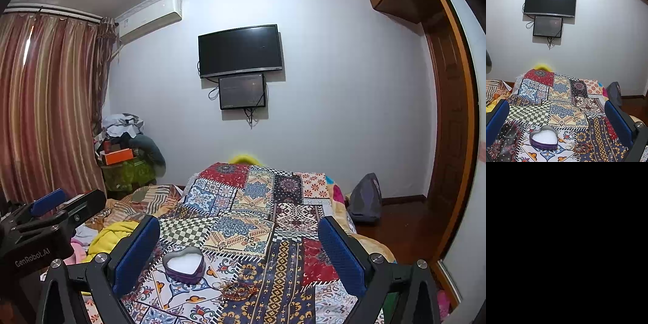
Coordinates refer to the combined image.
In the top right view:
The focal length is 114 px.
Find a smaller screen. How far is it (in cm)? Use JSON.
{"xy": [547, 26], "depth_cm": 147.6}
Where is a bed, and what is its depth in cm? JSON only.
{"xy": [562, 97], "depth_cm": 80.4}
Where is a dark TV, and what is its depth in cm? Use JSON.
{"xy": [550, 2], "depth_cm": 139.6}
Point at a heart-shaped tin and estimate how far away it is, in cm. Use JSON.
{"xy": [543, 137], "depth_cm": 33.9}
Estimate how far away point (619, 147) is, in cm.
28.4
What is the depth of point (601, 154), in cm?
29.2
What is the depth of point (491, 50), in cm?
159.6
